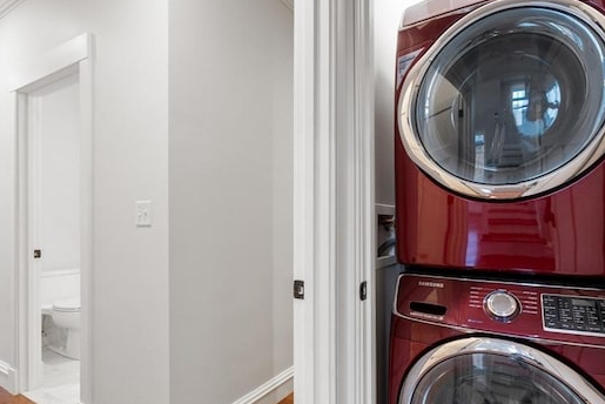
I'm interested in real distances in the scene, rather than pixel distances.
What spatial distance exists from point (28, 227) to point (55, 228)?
1556 mm

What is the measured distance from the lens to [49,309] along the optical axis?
3000 mm

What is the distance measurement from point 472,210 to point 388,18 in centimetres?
89

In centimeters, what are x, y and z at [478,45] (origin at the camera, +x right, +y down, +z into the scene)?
(52, -46, 108)

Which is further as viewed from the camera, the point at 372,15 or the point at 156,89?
the point at 156,89

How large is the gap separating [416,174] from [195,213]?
3.46 feet

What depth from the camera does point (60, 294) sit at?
3.52m

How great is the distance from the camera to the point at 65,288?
359 centimetres

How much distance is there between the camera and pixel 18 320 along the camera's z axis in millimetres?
2391

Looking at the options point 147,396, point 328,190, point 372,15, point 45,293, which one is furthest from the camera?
point 45,293

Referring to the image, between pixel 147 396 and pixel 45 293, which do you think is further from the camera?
pixel 45 293

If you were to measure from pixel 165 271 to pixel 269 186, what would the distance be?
2.71ft

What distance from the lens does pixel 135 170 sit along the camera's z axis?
5.70 feet

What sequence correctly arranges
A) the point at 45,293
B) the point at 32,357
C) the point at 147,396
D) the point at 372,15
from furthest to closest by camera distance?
the point at 45,293 → the point at 32,357 → the point at 147,396 → the point at 372,15

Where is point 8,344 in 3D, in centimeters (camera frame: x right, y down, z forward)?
(-196, 96, 246)

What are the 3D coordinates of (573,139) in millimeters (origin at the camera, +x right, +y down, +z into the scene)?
(711, -164, 938)

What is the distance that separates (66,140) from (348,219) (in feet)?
12.6

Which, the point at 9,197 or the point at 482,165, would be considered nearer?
the point at 482,165

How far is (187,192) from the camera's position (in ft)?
5.56

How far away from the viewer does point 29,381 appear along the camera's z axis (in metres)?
2.38

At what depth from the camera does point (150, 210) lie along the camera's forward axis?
1.66m

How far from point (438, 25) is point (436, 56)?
0.10m

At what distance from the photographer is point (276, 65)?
2291 mm
